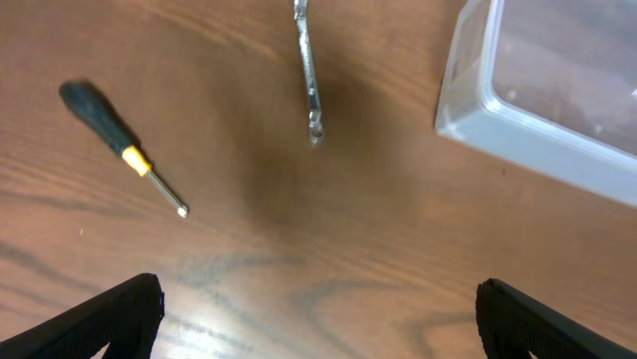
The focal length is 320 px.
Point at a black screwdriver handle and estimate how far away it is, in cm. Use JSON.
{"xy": [87, 104], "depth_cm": 26.7}
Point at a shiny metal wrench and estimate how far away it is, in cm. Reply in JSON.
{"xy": [317, 133], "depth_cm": 31.7}
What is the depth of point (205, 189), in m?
0.290
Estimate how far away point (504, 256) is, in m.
0.335
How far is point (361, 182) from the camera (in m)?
0.319
